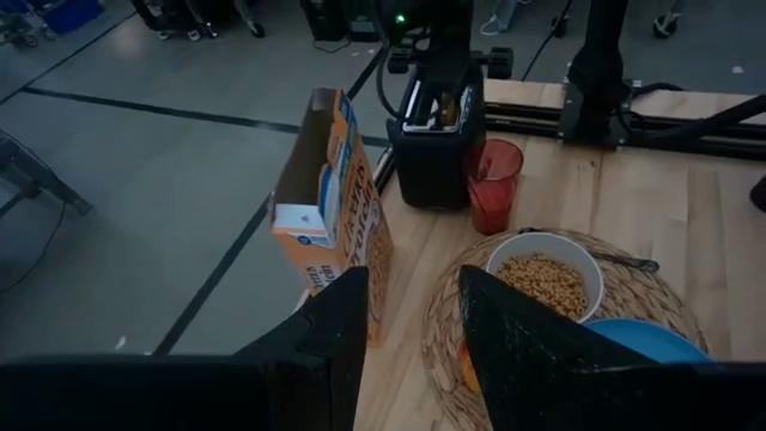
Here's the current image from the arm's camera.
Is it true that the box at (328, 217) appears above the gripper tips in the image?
yes

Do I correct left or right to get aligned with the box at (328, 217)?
left

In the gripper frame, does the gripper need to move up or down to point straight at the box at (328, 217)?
down

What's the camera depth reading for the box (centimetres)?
36.2 cm

